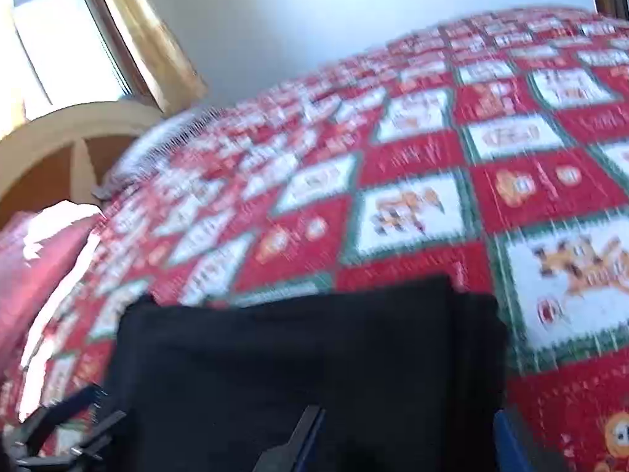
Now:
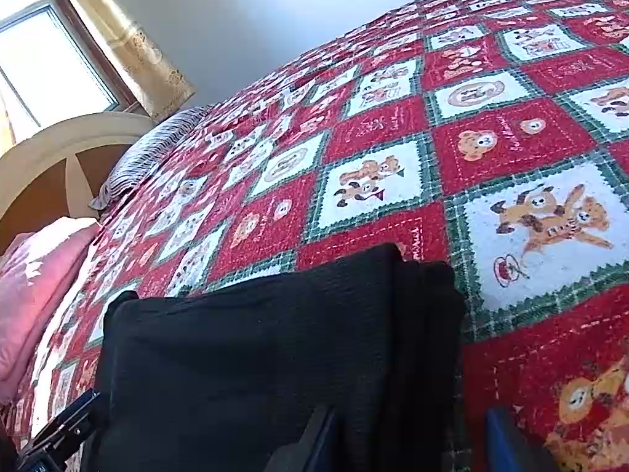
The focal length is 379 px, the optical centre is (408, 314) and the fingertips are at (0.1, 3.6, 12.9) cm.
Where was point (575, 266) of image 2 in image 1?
[613, 313]
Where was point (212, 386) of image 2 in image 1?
[250, 398]
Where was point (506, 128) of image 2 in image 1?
[543, 175]
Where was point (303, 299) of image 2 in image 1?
[357, 323]
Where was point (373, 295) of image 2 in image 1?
[433, 326]
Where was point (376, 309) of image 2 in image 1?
[436, 340]
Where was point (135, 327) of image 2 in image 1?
[162, 334]
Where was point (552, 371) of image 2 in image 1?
[596, 406]
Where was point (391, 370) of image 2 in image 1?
[450, 398]
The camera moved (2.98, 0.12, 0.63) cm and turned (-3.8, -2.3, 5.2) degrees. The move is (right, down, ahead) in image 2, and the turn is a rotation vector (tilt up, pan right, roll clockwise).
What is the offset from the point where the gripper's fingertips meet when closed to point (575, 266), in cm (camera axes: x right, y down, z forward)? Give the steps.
Same point in image 1: (613, 313)
Lens distortion: too large to triangulate
Depth ≈ 13.5 cm
Right of the camera ≈ 6.4 cm
Down from the camera ≈ -1.9 cm
Offset = (right, down, depth) - fingertips = (6.4, -1.9, 13.5) - (0.1, 3.6, 12.9) = (6.3, -5.5, 0.6) cm
Is that point where the fingertips would close? no
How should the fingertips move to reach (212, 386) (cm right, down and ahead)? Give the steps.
Same point in image 1: (250, 398)
Lens distortion: too large to triangulate
Depth ≈ 15.0 cm
Right of the camera ≈ -8.7 cm
Down from the camera ≈ 3.2 cm
Offset = (right, down, depth) - fingertips = (-8.7, 3.2, 15.0) - (0.1, 3.6, 12.9) = (-8.8, -0.4, 2.1) cm
Is that point where the fingertips would close? no
